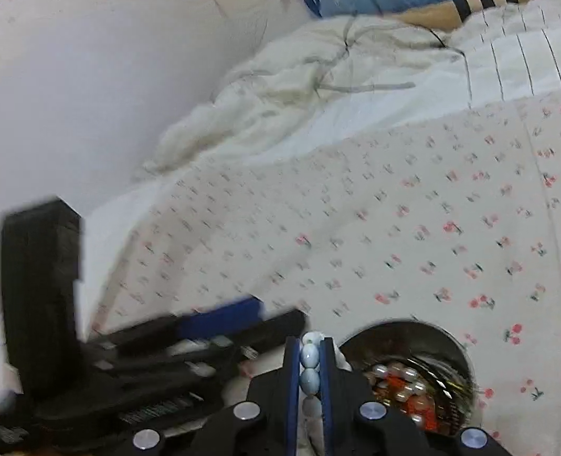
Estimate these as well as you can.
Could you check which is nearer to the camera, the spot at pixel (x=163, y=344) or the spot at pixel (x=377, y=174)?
spot at pixel (x=163, y=344)
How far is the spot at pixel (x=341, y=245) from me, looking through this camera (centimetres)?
32.3
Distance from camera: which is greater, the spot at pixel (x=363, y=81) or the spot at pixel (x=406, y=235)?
spot at pixel (x=363, y=81)
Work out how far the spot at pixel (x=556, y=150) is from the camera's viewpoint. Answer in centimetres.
22.7
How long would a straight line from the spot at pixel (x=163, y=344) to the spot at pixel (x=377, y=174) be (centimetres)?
30.9
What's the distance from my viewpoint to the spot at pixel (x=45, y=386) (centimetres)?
9.2
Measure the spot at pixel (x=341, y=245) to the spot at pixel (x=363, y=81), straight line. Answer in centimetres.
51.4
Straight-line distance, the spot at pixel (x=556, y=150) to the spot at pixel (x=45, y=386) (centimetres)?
41.5
